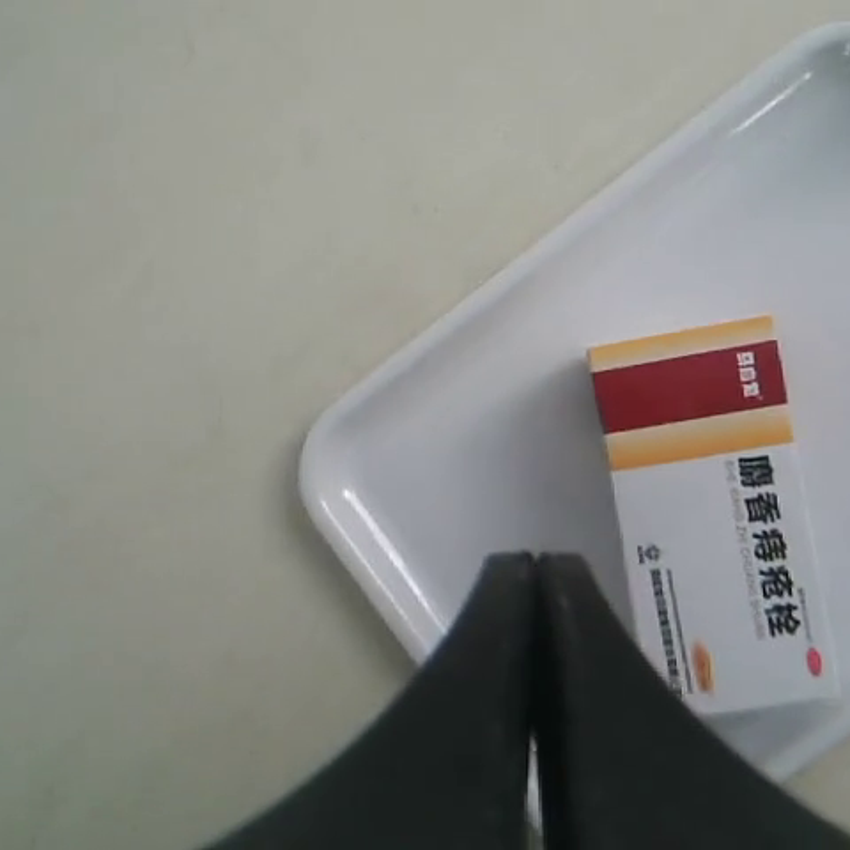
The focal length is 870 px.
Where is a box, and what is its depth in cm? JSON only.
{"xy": [721, 565], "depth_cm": 26.4}
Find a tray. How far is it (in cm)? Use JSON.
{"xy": [840, 199], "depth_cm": 30.0}
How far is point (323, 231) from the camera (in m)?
0.321
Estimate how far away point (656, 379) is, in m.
0.267
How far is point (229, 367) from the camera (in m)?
0.324
